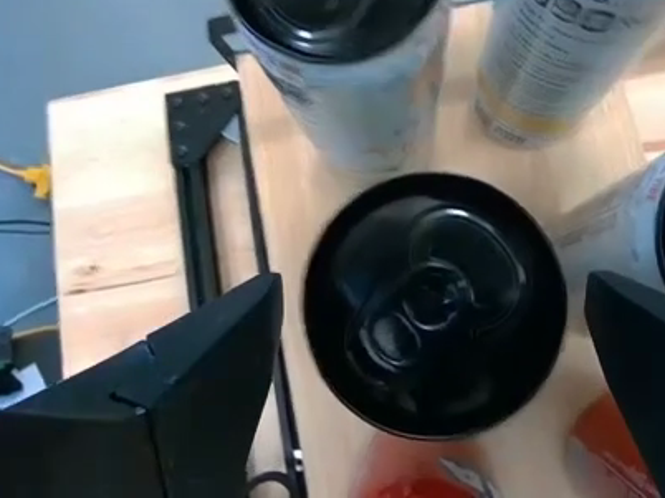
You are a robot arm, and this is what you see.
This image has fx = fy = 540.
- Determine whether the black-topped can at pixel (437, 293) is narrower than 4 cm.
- No
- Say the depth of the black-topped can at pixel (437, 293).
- Approximately 110 mm
